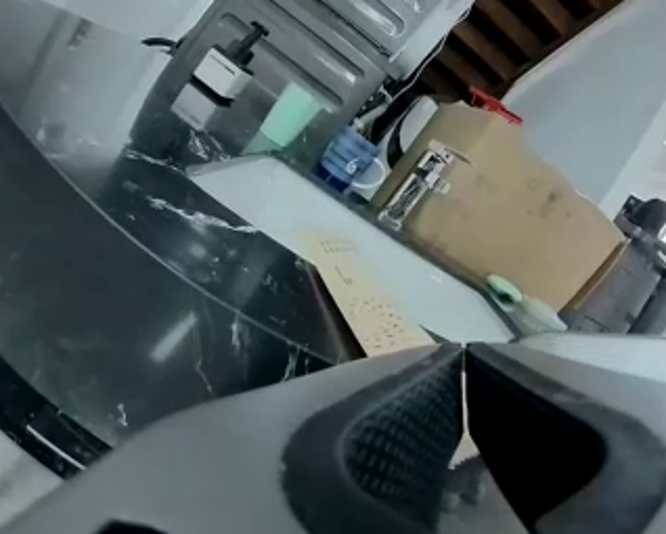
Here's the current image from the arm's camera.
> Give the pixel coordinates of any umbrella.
Not found.
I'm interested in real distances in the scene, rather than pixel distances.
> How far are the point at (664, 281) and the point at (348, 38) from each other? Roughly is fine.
About 172 centimetres.
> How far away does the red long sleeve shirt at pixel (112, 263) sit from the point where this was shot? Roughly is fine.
No red long sleeve shirt in view.
